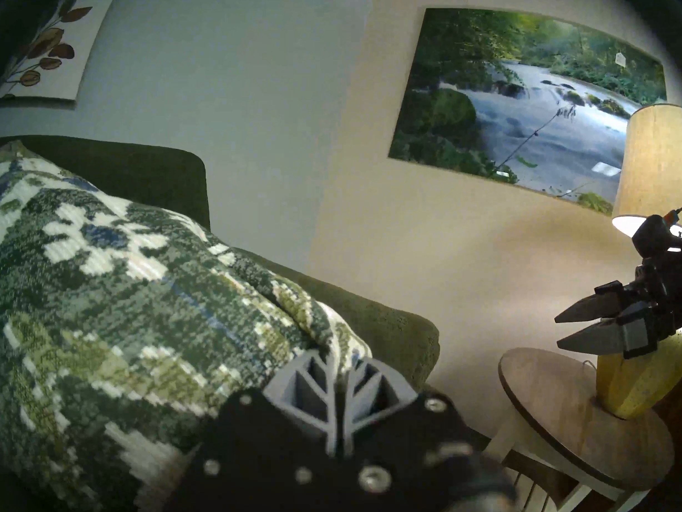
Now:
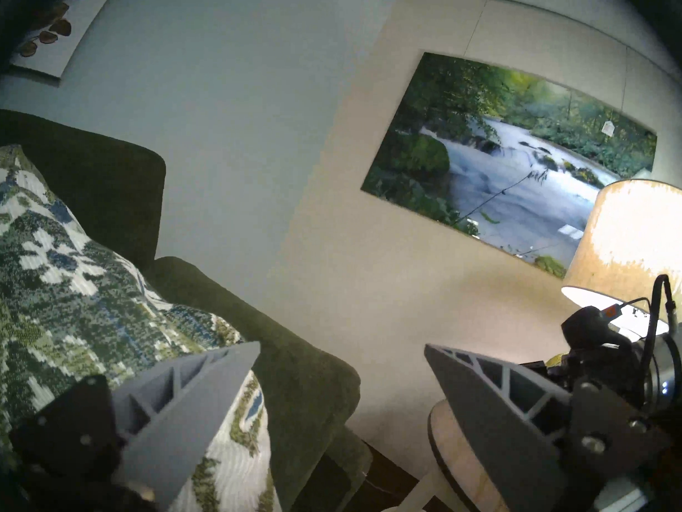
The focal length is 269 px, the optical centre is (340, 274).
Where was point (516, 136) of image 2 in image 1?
[537, 76]
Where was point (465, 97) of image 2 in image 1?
[477, 44]
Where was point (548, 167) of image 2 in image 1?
[574, 102]
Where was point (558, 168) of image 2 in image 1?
[585, 102]
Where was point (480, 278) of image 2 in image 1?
[527, 225]
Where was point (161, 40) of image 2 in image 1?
[168, 47]
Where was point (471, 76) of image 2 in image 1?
[478, 23]
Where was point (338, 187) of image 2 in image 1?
[364, 159]
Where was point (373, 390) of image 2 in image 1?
hidden
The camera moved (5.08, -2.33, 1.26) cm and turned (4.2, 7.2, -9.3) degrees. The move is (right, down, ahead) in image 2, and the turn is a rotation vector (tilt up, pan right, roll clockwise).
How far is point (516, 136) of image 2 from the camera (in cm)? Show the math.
In image 1: (537, 76)
Lens distortion: too large to triangulate
Depth by eye: about 106.7 cm
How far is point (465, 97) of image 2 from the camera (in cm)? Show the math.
In image 1: (477, 44)
Lens distortion: too large to triangulate
Depth by eye: about 115.7 cm
